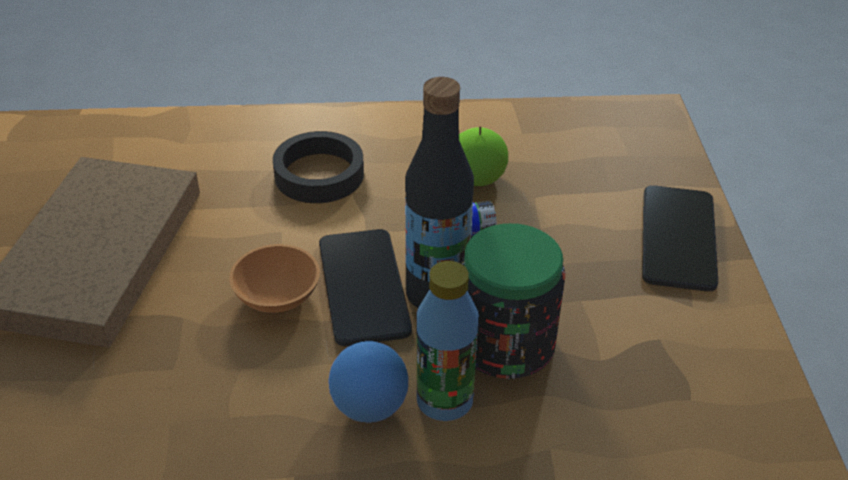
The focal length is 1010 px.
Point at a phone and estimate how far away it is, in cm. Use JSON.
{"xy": [679, 239], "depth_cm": 101.4}
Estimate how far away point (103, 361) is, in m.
0.897
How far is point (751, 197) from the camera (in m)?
2.187
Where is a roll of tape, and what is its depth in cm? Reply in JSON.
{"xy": [318, 186], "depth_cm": 104.9}
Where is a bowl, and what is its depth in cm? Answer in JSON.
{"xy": [274, 277], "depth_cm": 97.4}
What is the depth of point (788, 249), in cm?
206.2
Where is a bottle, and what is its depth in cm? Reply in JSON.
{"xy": [446, 344], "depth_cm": 78.8}
